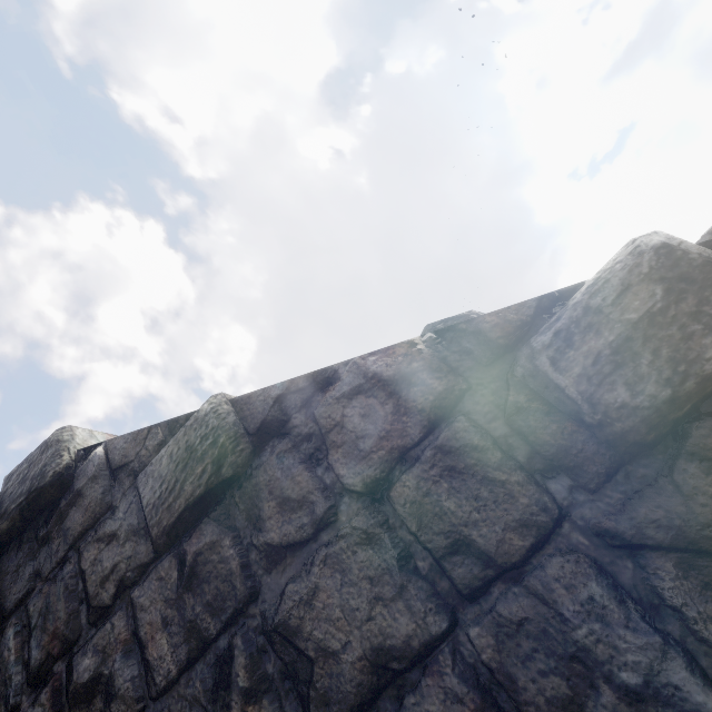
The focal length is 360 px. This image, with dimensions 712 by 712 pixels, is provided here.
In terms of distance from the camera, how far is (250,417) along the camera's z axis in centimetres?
172

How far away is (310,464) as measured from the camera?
4.83 feet

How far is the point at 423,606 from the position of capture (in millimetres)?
1105

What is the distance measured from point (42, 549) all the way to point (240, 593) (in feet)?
5.11

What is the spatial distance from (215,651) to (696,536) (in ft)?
5.31

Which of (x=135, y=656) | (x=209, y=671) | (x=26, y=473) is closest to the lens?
(x=209, y=671)

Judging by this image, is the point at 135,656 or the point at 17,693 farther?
the point at 17,693

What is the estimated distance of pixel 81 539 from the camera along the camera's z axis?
6.43ft

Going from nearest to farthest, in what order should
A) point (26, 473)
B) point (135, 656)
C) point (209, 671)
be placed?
point (209, 671), point (135, 656), point (26, 473)

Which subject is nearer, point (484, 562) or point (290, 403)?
point (484, 562)

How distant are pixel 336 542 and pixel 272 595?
33 centimetres

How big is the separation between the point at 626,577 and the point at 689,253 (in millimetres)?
949

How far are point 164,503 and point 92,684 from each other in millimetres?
789

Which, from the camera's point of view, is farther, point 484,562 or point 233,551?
point 233,551

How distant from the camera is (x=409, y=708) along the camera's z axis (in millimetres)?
1027

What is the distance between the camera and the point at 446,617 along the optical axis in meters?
1.07

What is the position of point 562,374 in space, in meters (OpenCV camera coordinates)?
(0.65, 0.06, 1.11)

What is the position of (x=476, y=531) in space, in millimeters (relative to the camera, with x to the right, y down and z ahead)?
(378, 548, 1114)

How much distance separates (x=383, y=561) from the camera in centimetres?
121

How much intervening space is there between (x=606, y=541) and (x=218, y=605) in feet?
4.62

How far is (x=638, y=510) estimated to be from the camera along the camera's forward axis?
96 cm

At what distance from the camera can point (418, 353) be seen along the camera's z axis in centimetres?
144

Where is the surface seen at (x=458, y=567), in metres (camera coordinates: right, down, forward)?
(0.32, 0.66, 1.10)
